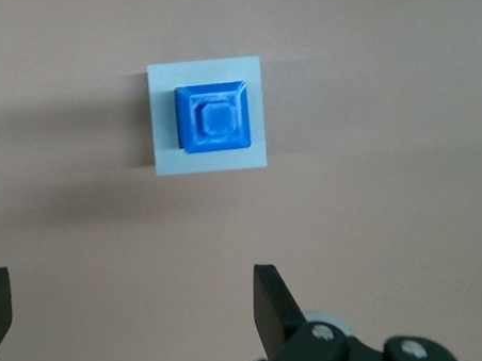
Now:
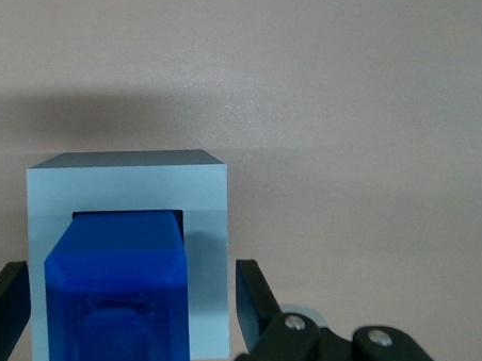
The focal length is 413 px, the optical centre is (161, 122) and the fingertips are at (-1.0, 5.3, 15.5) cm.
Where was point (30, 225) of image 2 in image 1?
[151, 94]
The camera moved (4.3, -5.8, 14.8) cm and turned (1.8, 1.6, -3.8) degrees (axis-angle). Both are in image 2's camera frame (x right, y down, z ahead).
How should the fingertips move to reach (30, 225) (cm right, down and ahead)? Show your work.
Match in image 1: (151, 94)
Lens distortion: small
Without the rotation = (151, 94) rotated by (-1.8, -1.6, 3.8) degrees = (141, 106)
Disparity in y = 106 - 225 = -119 px
Pixels from centre = 106 - 122 = -16 px
Depth = (focal length × move down - pixels from centre × move ahead) / disparity = (413 × (-5.8) - (-16) × 14.8) / (-119) = (-2395.4 - (-236.8)) / (-119) = -2158.6 / (-119) = 18.1 cm
Right of the camera = (x - centre x) × depth / focal length = (30 - 161) × 18.1 / 413 = -5.7 cm
Down from the camera = (y - centre y) × depth / focal length = (225 - 122) × 18.1 / 413 = 4.5 cm
Offset = (right, down, depth) - fingertips = (-5.7, 4.5, 18.1) - (-1.0, 5.3, 15.5) = (-4.7, -0.8, 2.6) cm
Is that point where the fingertips would close? no
